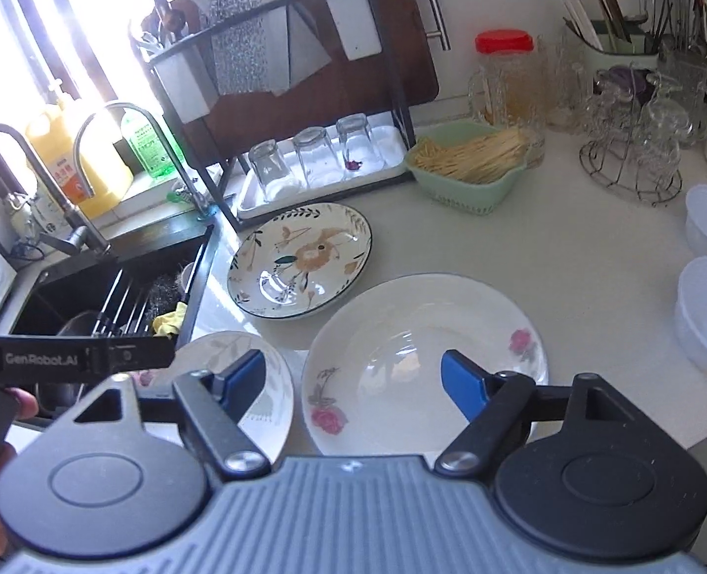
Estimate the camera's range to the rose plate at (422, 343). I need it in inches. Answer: About 12.8 inches from the camera.
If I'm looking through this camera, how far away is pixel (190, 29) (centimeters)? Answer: Close to 32.3 centimeters.
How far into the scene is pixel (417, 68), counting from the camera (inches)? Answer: Roughly 17.7 inches.
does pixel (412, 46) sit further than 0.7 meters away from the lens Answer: no
